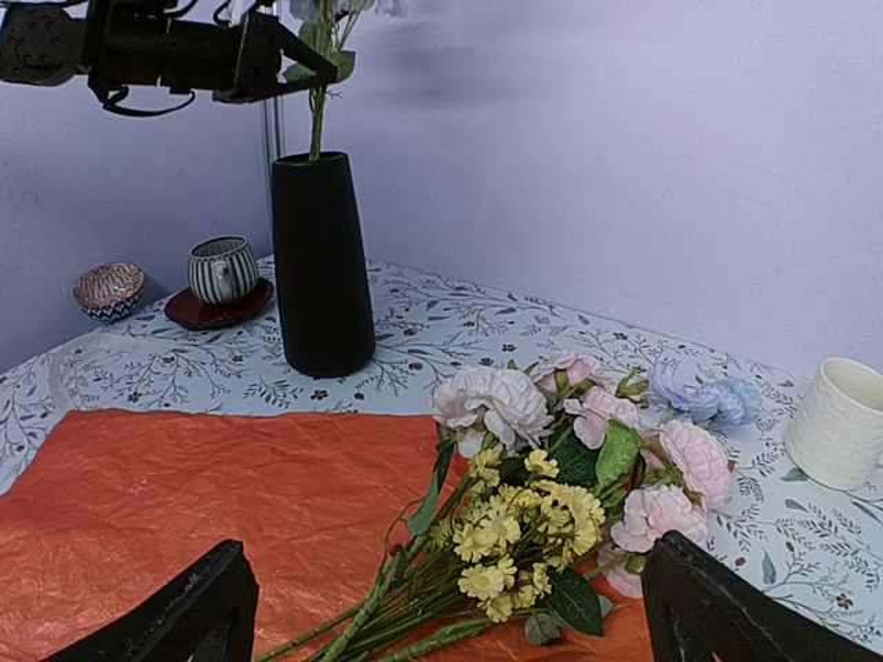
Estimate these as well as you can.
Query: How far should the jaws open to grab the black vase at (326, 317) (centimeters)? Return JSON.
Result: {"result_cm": 8.6}
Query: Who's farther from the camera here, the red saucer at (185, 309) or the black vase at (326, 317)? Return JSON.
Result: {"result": "red saucer"}
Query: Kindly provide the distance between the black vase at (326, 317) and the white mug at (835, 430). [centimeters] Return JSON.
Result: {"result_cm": 46.9}
